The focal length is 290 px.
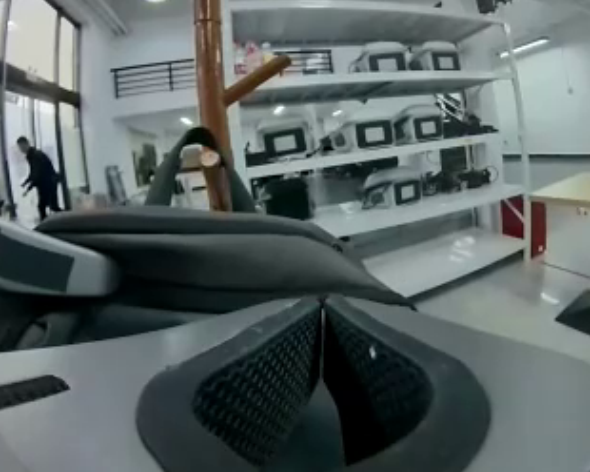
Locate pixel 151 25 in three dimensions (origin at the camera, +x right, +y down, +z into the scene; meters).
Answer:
(-3.223, -4.258, 4.724)

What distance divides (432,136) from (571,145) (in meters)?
4.372

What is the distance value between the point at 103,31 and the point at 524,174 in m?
7.376

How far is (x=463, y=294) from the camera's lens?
5.662 feet

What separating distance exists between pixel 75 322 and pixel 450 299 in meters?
1.939

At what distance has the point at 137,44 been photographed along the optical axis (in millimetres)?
4876

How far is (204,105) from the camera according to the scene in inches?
10.75

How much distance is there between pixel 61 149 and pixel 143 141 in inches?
66.16

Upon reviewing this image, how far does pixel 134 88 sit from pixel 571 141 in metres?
8.768

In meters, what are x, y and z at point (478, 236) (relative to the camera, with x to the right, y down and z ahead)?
(1.482, 0.070, 2.109)

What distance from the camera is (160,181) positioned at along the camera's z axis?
0.663 feet

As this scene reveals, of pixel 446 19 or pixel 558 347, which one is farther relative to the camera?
pixel 446 19

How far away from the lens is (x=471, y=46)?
1.764 metres

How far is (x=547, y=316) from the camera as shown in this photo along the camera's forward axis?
4.216ft

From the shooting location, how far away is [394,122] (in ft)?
5.219

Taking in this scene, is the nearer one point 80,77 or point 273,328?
point 273,328

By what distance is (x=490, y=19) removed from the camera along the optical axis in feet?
4.352

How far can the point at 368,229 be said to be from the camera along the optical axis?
150.3 cm

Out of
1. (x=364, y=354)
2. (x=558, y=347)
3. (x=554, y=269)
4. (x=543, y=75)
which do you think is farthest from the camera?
(x=543, y=75)

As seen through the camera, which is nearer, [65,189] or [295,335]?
[295,335]

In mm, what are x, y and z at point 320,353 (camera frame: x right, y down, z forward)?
(9, 45, 112)

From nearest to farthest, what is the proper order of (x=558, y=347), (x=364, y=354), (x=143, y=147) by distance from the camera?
(x=364, y=354) → (x=558, y=347) → (x=143, y=147)

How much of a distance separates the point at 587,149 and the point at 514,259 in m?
3.701
